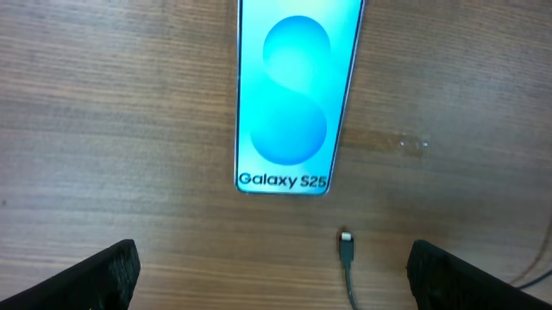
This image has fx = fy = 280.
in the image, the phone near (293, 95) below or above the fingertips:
Above
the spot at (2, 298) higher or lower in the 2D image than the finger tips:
Lower
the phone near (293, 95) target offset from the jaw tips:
Right by 0.011 m, up by 0.029 m, forward by 0.104 m
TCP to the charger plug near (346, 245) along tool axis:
0.111 m
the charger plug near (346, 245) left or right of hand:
Right
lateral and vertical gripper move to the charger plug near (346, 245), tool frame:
Right by 0.061 m, down by 0.103 m
